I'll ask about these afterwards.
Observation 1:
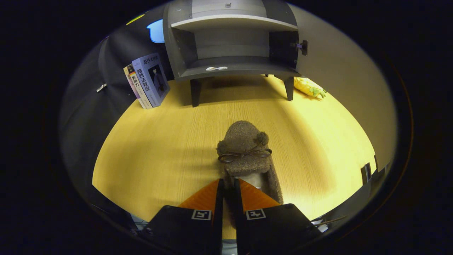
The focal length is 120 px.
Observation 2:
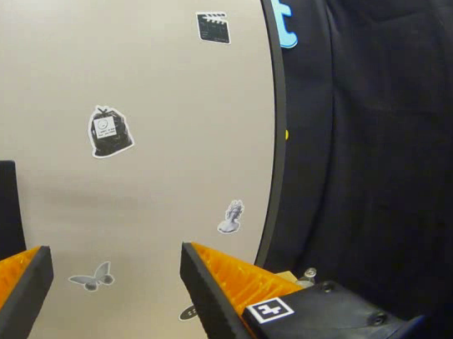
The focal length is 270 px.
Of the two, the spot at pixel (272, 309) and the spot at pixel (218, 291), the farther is the spot at pixel (218, 291).
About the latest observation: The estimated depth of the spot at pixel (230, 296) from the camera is 103 mm.
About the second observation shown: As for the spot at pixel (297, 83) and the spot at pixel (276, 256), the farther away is the spot at pixel (276, 256).
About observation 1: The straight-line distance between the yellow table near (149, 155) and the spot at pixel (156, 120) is 148 mm.
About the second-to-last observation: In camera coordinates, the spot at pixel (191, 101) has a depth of 383 mm.
